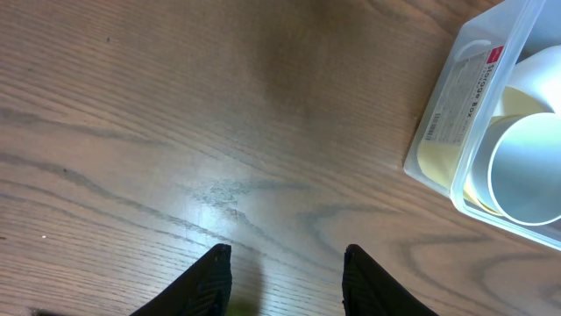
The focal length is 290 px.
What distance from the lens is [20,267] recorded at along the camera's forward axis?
0.912 feet

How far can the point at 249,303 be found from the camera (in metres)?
0.305

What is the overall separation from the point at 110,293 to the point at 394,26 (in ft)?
1.280

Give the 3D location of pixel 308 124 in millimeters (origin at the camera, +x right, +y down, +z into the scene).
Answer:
(26, -36, 282)

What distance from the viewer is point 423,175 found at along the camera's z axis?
0.261m

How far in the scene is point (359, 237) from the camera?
1.000ft

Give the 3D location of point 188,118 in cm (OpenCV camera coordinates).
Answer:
(-8.9, -4.0, 27.1)

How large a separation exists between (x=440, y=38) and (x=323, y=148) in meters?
0.160

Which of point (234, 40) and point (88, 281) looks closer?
point (234, 40)

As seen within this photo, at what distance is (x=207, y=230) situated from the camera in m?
0.289

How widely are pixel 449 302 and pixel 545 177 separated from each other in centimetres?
18.9

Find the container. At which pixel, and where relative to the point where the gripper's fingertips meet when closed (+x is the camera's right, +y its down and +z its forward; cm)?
[455,114], offset (14.1, -7.1, 13.4)

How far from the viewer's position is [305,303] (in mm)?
311

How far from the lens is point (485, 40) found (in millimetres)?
228

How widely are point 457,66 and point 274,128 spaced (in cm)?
17.6

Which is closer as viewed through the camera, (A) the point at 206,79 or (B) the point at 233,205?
(A) the point at 206,79

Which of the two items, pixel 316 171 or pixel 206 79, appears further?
pixel 316 171

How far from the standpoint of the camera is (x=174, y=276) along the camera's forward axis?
11.55 inches
